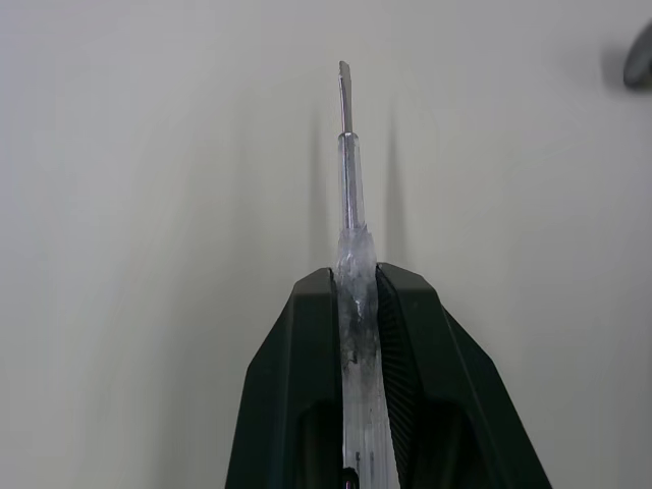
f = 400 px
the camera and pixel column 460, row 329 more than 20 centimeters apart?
nope
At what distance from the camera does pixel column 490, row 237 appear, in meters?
Roughly 0.114 meters.
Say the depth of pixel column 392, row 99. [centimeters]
It's 13.4 centimeters away.
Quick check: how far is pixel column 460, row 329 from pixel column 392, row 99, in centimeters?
Somewhere around 9.1 centimeters.
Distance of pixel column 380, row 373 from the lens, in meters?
The depth is 0.086 meters.
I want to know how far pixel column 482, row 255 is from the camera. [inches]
That's 4.4 inches.
